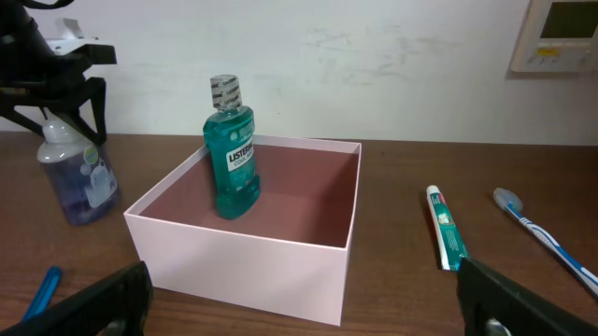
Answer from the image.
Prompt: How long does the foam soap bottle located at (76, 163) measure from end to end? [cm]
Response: A ruler laid along the foam soap bottle located at (76, 163) would read about 13.3 cm.

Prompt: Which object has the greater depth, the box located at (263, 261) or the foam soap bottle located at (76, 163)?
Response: When the box located at (263, 261) and the foam soap bottle located at (76, 163) are compared by camera distance, the farther is the foam soap bottle.

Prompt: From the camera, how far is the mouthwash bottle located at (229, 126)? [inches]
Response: Measured from the camera, the mouthwash bottle located at (229, 126) is 13.3 in away.

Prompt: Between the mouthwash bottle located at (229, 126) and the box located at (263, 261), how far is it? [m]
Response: The real-world distance between the box located at (263, 261) and the mouthwash bottle located at (229, 126) is approximately 0.162 m.

